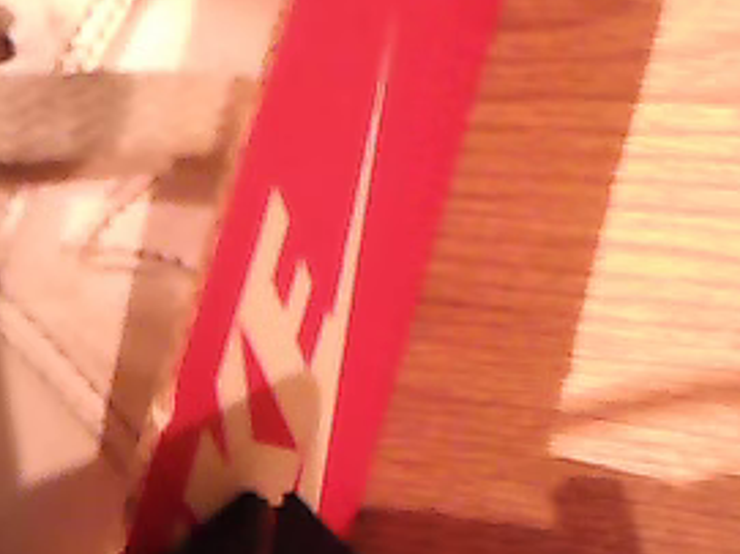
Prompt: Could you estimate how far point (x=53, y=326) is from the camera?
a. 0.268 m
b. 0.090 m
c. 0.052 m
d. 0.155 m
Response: d.

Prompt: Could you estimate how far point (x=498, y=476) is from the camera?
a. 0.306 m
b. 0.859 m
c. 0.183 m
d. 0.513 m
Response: c.

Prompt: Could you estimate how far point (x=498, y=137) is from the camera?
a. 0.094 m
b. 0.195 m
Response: b.

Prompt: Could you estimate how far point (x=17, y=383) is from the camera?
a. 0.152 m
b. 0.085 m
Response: a.

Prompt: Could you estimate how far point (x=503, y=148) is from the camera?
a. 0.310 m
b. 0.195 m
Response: b.

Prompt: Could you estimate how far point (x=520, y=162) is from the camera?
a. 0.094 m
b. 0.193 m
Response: b.

